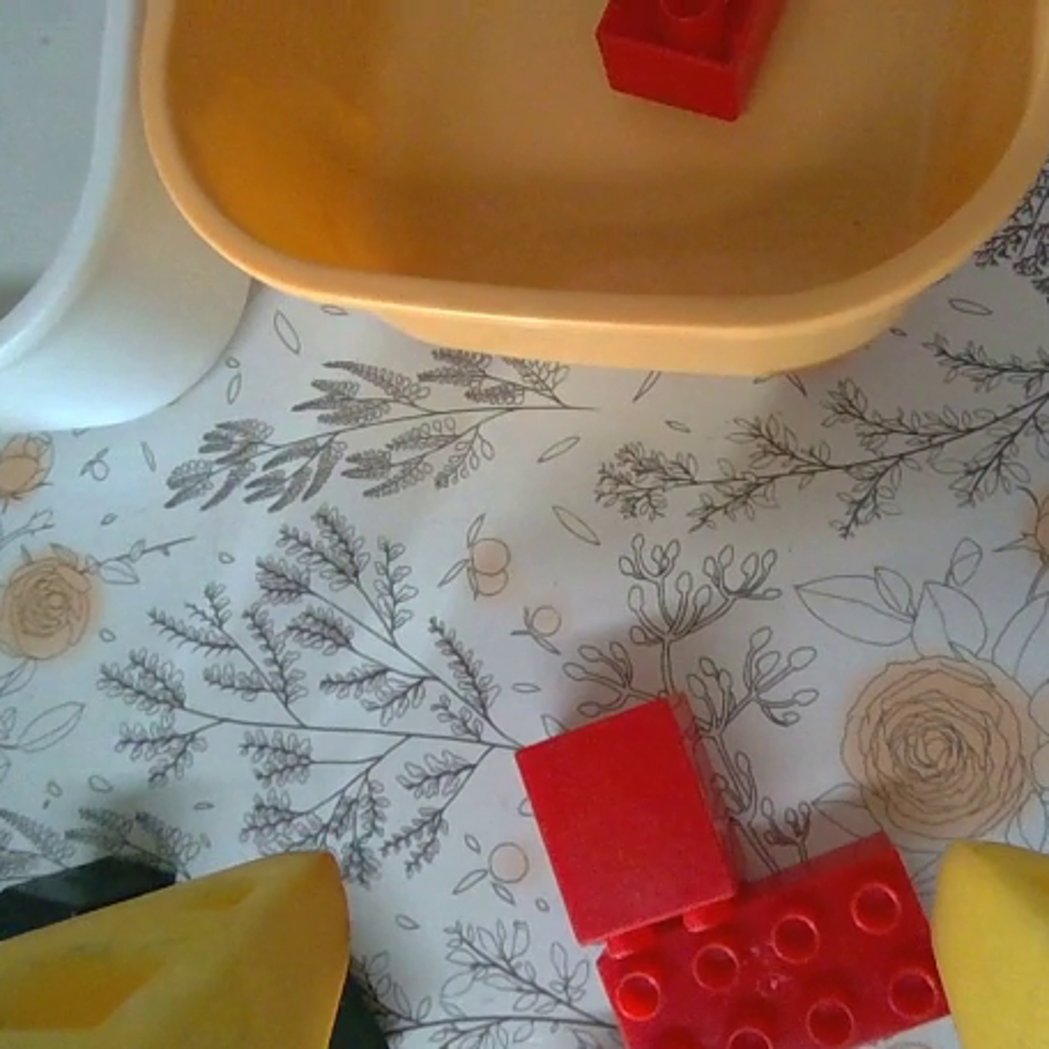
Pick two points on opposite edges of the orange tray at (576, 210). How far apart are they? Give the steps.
True size ~ 14.6 cm
Edges: (166, 188), (1027, 188)
Size in the image = 1027 - 166 = 861 px
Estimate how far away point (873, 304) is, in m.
0.14
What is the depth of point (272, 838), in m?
0.21
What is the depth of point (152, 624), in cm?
22.4
